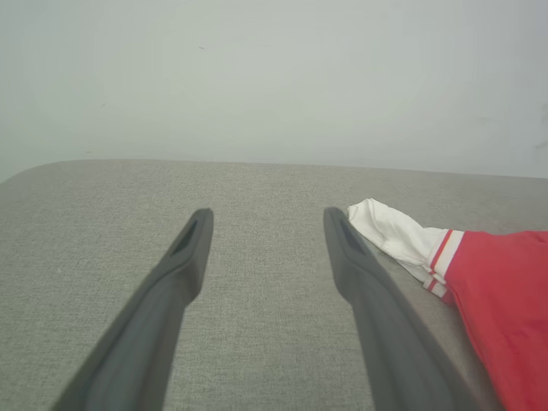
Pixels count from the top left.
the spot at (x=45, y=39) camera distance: 0.499 meters
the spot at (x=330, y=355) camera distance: 0.212 meters
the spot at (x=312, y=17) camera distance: 0.509 meters
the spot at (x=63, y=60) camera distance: 0.522 meters
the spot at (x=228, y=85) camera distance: 0.567 meters
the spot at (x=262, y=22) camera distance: 0.508 meters
